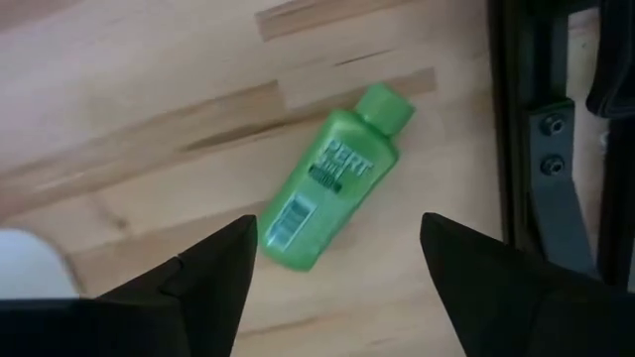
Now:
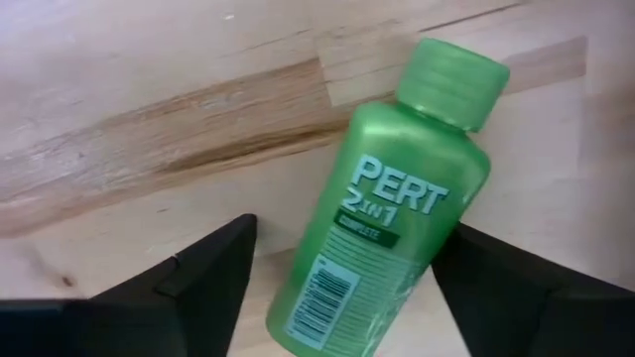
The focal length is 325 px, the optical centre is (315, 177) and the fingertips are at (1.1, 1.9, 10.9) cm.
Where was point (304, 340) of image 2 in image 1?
[275, 242]
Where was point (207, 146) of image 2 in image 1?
[209, 134]
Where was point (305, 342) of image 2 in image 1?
[276, 244]
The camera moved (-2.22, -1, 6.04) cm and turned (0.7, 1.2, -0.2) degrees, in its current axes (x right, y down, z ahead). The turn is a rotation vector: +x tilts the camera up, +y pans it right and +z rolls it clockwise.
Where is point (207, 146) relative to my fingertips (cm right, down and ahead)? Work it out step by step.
In image 1: (209, 134)
Lens distortion: small
With the camera's turn undone = (209, 134) rotated by (-0.7, -1.2, 0.2) degrees = (202, 137)
Parallax in y = 137 - 146 = -9 px, too small to triangulate
Depth by eye ≈ 9.6 cm
Right of the camera = (x - centre x) · depth / focal length = (207 - 315) · 9.6 / 325 = -3.2 cm
Down from the camera = (y - centre y) · depth / focal length = (146 - 177) · 9.6 / 325 = -0.9 cm
Offset = (right, down, depth) - fingertips = (-3.2, -0.9, 9.6) - (1.1, 1.9, 10.9) = (-4.3, -2.8, -1.3) cm
Would the fingertips close on that exact spot? no
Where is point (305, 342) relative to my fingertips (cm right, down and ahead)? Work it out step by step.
In image 1: (276, 244)
Lens distortion: small
With the camera's turn undone = (276, 244) rotated by (-0.7, -1.2, 0.2) degrees = (269, 248)
Parallax in y = 248 - 342 = -94 px
Pixels from centre = 248 - 177 = 71 px
Depth = (focal length · move down - pixels from centre · move ahead) / parallax = (325 · (-1) - 71 · 6.04) / (-94) = (-325 - 428.84) / (-94) = -753.84 / (-94) = 8.0 cm
Right of the camera = (x - centre x) · depth / focal length = (305 - 315) · 8.0 / 325 = -0.2 cm
Down from the camera = (y - centre y) · depth / focal length = (342 - 177) · 8.0 / 325 = 4.1 cm
Offset = (right, down, depth) - fingertips = (-0.2, 4.1, 8.0) - (1.1, 1.9, 10.9) = (-1.3, 2.2, -2.9) cm
Would the fingertips close on that exact spot? maybe
